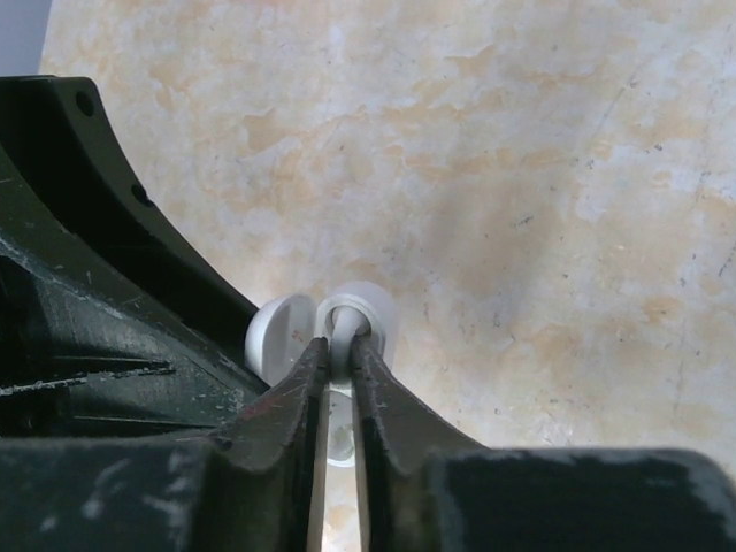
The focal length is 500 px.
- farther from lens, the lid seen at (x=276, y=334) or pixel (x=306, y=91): pixel (x=306, y=91)
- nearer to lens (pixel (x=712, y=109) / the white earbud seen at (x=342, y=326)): the white earbud seen at (x=342, y=326)
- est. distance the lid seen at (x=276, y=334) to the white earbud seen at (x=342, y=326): 1.9 centimetres
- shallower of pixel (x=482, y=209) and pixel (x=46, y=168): pixel (x=46, y=168)
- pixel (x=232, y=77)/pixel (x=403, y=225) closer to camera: pixel (x=403, y=225)
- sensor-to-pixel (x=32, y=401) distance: 14.1 centimetres
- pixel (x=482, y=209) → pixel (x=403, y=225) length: 4.7 centimetres
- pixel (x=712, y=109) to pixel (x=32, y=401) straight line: 27.8 centimetres
